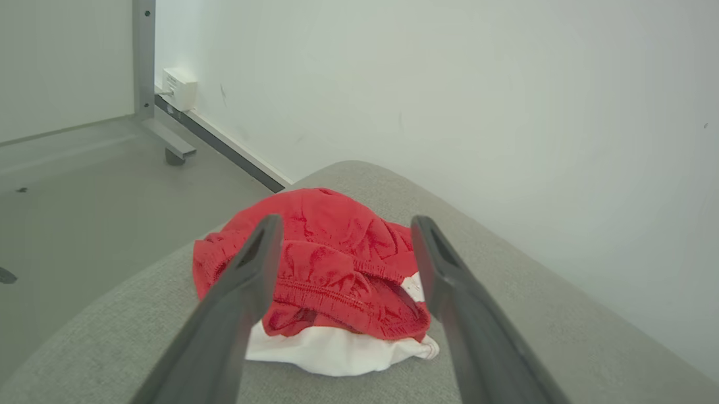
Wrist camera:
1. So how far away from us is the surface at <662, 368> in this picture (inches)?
approximately 13.4 in
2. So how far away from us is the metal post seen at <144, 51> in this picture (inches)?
approximately 27.4 in
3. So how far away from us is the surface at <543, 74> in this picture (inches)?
approximately 20.3 in
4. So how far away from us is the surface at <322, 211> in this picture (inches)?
approximately 10.9 in
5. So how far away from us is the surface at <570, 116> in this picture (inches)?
approximately 20.5 in
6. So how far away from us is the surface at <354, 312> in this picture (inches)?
approximately 8.5 in
